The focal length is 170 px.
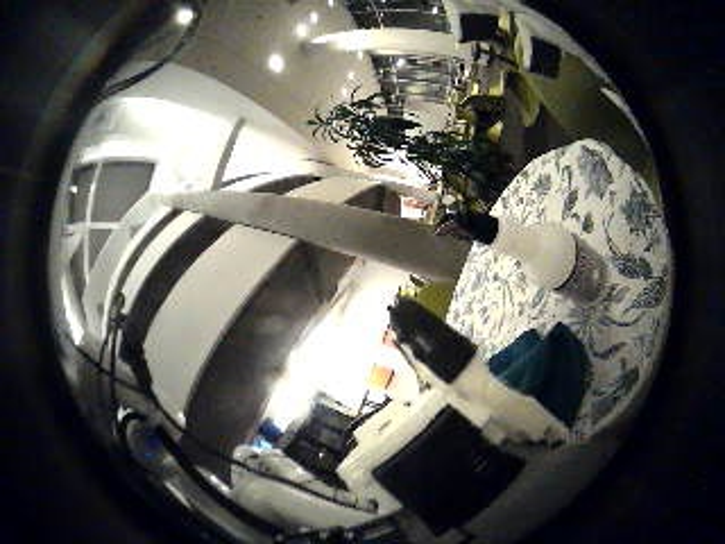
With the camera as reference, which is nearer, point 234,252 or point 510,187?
point 510,187

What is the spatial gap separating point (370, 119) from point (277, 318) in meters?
2.61

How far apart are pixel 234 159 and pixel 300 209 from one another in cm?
312.5

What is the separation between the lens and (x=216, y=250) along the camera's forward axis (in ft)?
6.57

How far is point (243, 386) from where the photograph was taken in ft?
5.84

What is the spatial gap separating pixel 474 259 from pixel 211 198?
4129 mm

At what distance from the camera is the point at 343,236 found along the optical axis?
1996 millimetres

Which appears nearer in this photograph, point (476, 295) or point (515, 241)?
point (515, 241)

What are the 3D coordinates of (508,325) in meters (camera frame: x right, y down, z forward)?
(0.360, 0.141, 0.328)

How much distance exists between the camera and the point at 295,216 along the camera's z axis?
2134 mm

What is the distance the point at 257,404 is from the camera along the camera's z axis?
2120 mm

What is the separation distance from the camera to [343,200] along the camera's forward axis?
314.4 centimetres

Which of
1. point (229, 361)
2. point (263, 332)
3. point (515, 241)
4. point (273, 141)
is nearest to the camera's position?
point (515, 241)

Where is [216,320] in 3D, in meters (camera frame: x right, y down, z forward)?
(-1.491, 0.548, 1.403)

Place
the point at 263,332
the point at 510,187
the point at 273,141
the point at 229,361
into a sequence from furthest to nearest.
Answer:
the point at 273,141, the point at 263,332, the point at 229,361, the point at 510,187

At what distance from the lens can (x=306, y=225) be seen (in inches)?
82.61

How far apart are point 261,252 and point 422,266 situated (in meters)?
1.95

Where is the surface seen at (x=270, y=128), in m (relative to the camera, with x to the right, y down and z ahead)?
(-2.158, -3.329, 3.087)

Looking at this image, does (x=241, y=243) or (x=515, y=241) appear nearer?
(x=515, y=241)

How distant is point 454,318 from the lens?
2.249 ft

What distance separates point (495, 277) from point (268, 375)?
316.5cm

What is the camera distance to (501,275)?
42.6cm

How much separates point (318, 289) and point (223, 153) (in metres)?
3.61
